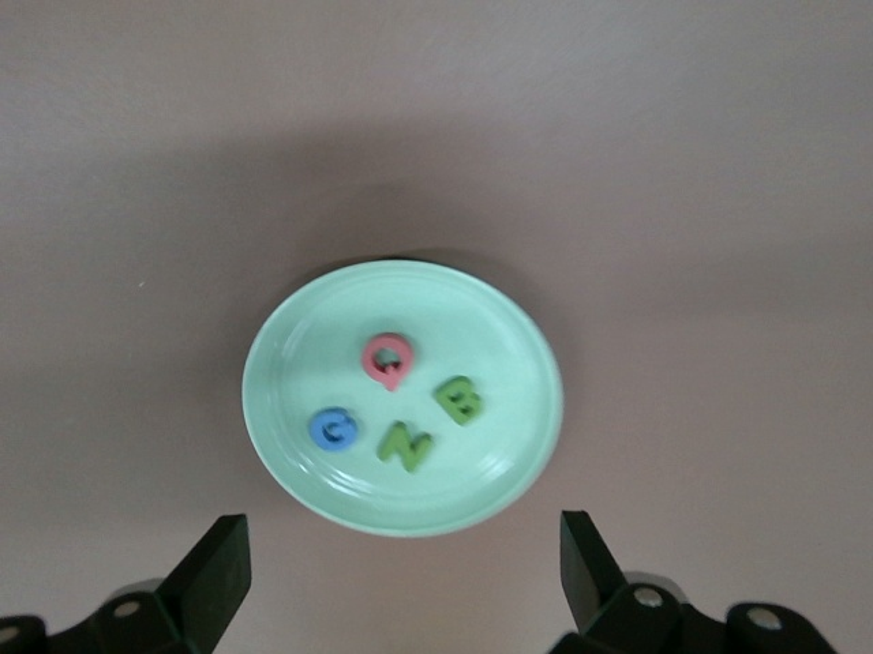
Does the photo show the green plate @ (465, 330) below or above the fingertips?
Above.
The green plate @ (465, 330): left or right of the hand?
Right.
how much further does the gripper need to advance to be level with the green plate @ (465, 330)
0.176 m.
